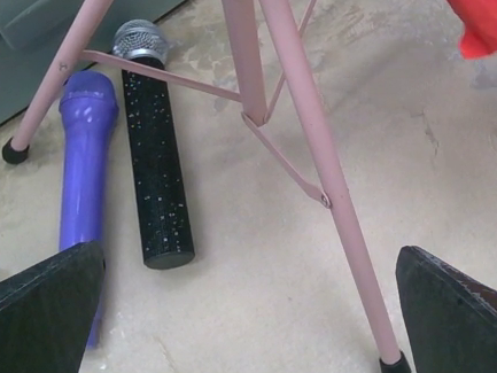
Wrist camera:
**If only the left half of the picture were blacked out, would the black silver-headed microphone at (x=140, y=46) be mostly blacked out too?**
yes

**From the camera's perspective, should a hand pushing the black silver-headed microphone at (x=140, y=46) sideways toward the gripper start on its left or right side?**
left

**If this photo were rotated 180 degrees, which would then sit nearer the top edge, the black silver-headed microphone at (x=140, y=46) or the purple microphone at (x=90, y=106)?**
the purple microphone

**For the purple microphone at (x=90, y=106) to be kept by the crop, which half of the frame should be trimmed off, left or right?**
right

